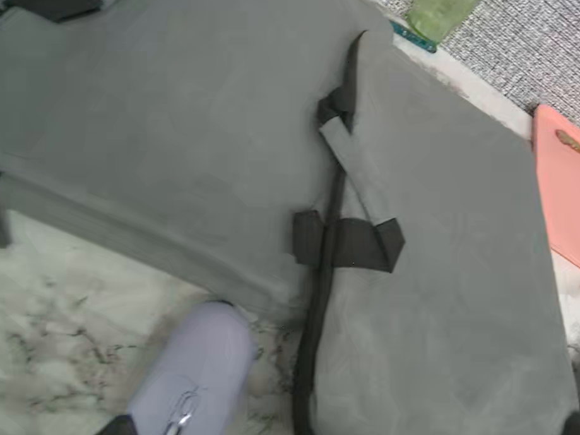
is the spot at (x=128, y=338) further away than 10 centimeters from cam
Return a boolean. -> True
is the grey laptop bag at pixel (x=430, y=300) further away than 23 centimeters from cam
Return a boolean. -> True
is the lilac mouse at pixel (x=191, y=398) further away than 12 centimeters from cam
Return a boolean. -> True
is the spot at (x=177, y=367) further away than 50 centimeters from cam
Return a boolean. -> False
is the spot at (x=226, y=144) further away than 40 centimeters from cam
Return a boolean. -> False
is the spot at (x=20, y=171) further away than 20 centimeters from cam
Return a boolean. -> True
